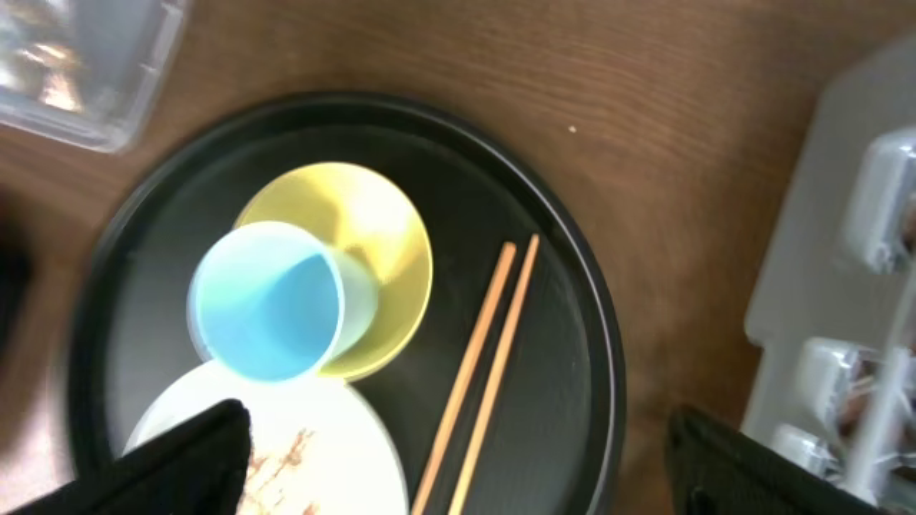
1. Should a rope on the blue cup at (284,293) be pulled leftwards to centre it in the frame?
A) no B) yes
A
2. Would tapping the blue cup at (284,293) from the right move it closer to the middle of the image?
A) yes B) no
B
